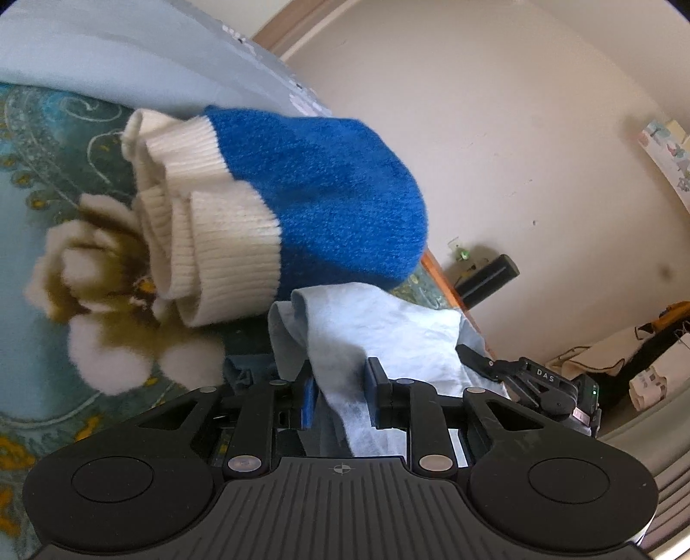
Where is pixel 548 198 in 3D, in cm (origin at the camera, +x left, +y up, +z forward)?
(-123.3, 57.5, 157.7)

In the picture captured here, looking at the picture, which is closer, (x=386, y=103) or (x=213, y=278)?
(x=213, y=278)

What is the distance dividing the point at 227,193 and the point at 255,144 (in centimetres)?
8.9

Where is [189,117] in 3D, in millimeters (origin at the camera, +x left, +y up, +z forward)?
(181, 212, 310)

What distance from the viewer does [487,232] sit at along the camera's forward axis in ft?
5.896

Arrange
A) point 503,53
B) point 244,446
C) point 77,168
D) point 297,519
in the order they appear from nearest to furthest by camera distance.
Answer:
1. point 297,519
2. point 244,446
3. point 77,168
4. point 503,53

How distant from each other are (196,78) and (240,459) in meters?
0.410

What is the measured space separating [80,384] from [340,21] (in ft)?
11.699

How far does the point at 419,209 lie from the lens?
0.337m

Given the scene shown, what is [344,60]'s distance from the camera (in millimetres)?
2324

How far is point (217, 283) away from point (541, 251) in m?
1.924

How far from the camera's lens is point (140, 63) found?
0.230 m

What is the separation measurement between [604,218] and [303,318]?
2.047m

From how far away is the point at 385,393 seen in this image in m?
0.113

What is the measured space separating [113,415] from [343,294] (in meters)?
0.139

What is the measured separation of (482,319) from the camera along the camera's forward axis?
6.007ft

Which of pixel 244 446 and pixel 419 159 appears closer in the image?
pixel 244 446

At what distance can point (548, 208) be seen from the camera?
158.1 cm

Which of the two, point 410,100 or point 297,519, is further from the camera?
point 410,100

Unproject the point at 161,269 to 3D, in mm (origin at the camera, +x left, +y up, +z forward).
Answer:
(119, 17, 189)

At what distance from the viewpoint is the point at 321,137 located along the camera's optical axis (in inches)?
11.83

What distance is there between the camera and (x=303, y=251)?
0.726ft

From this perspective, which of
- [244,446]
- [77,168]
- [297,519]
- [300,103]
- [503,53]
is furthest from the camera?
[503,53]
